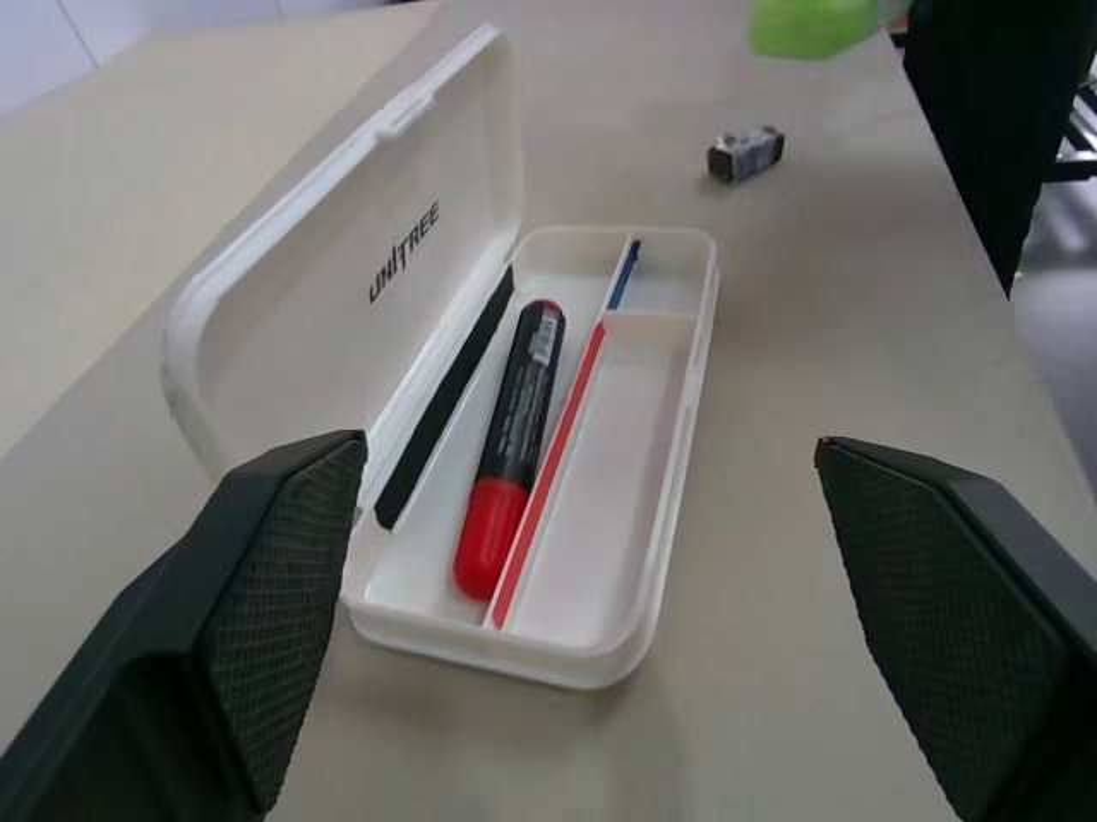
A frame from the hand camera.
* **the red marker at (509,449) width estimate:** 18 mm
